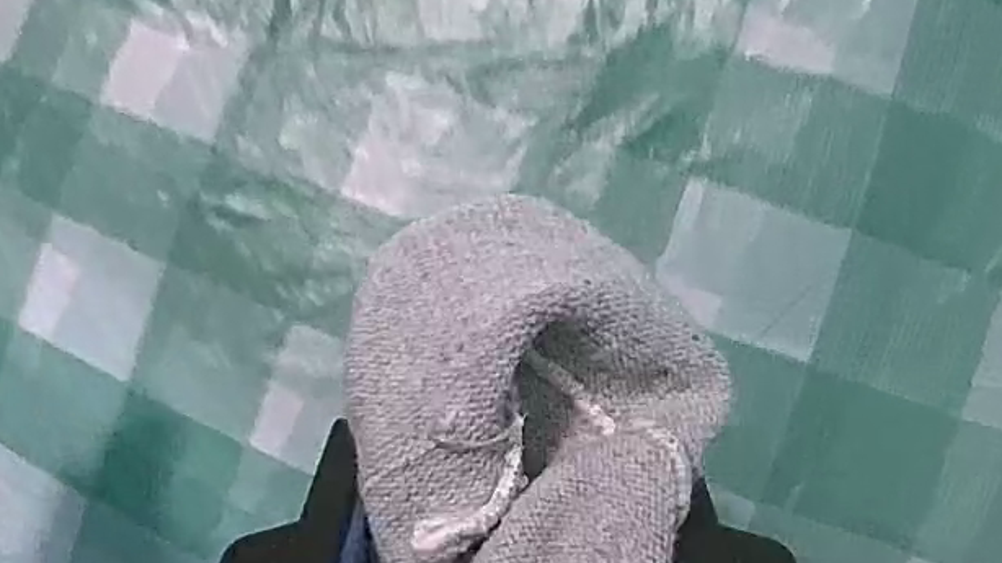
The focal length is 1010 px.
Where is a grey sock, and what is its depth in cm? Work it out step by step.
Location: (534, 395)
Opposite edges: (362, 482), (704, 449)
Size in the image = √((704 - 362)² + (482 - 449)²) = 344 px
Physical size ≈ 3.6 cm
Depth = focal length × physical size / size in the image = 1010 × 3.6 / 344 = 10.6 cm
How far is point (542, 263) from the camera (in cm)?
10.2
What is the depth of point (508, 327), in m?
0.099
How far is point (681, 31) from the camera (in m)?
0.213
